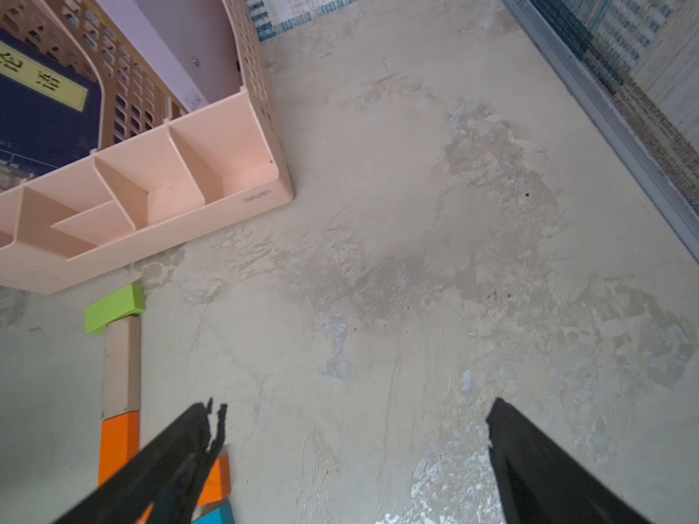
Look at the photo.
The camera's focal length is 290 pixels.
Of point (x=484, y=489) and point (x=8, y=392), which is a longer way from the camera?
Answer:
Point (x=8, y=392) is further away.
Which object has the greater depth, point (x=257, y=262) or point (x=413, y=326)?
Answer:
Probably point (x=257, y=262).
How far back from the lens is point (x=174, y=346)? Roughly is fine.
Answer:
The camera is 309 mm from point (x=174, y=346).
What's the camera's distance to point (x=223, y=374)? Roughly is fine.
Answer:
It's about 290 mm away.
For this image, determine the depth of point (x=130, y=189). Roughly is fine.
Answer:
It's about 317 mm away.
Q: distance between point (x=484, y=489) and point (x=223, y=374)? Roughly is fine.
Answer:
Just about 243 mm.
